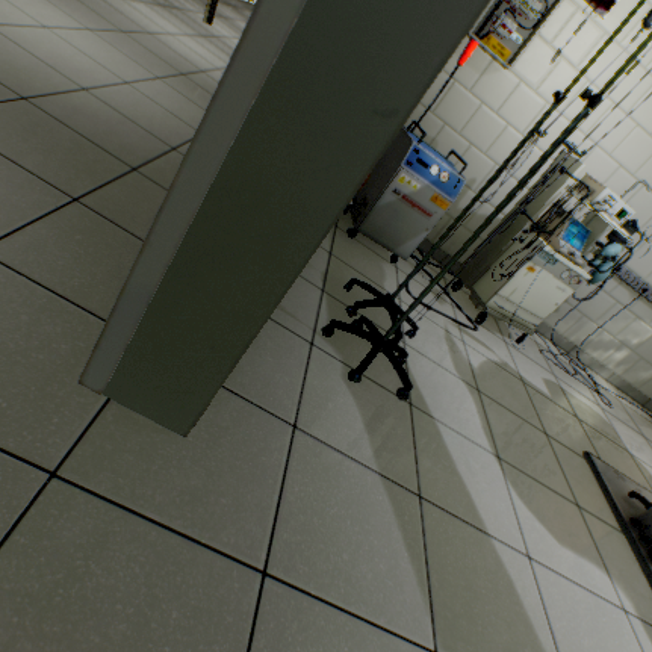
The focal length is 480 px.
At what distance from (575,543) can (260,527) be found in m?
1.51

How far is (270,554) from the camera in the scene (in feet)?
3.66

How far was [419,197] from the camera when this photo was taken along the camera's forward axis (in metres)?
3.00

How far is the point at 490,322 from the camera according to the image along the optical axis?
3715 mm

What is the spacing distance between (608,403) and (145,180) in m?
3.82

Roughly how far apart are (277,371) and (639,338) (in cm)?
398

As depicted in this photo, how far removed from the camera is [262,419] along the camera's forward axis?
1.44 meters

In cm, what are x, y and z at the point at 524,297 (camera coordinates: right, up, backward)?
(139, 20, -343)

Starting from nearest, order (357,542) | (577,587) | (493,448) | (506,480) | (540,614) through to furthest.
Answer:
(357,542) → (540,614) → (577,587) → (506,480) → (493,448)

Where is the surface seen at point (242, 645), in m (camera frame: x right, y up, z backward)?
(-0.17, -0.63, -0.93)

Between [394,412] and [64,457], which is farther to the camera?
[394,412]

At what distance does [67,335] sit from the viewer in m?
1.26

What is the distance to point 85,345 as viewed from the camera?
1264mm

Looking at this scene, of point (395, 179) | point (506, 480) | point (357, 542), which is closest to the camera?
point (357, 542)

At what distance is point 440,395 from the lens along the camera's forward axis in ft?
7.47

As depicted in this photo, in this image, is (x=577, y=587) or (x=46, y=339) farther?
(x=577, y=587)

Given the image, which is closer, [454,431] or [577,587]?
[577,587]

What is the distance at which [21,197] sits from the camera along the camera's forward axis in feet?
5.14

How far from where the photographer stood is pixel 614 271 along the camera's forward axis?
4.00m

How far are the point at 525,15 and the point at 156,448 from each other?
357 cm

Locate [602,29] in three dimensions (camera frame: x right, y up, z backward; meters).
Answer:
(1.81, 1.94, -3.29)

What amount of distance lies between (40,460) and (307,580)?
0.65 metres

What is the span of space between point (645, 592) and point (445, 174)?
2348 mm
